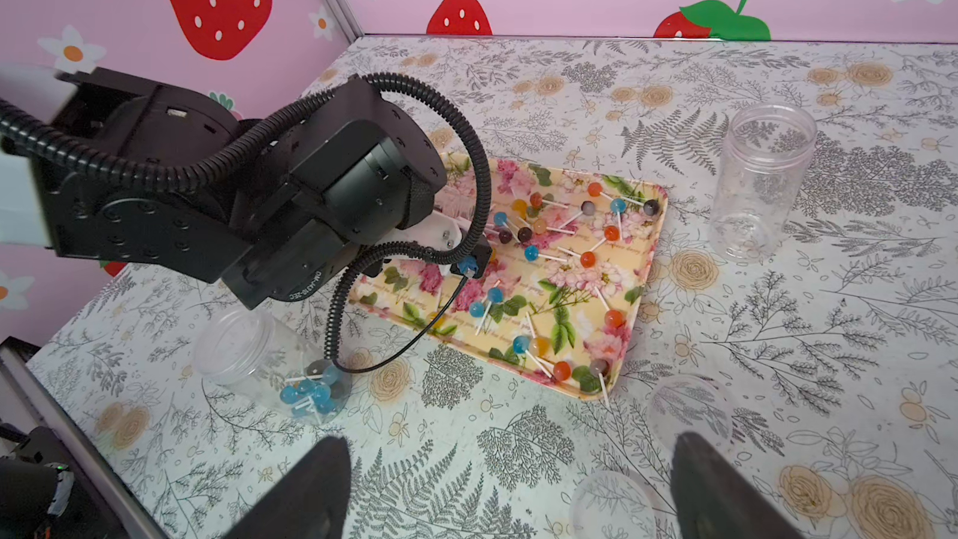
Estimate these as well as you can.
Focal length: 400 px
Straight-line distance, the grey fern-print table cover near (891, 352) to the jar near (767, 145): 16.1 centimetres.
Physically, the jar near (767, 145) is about 11.9 centimetres in length.
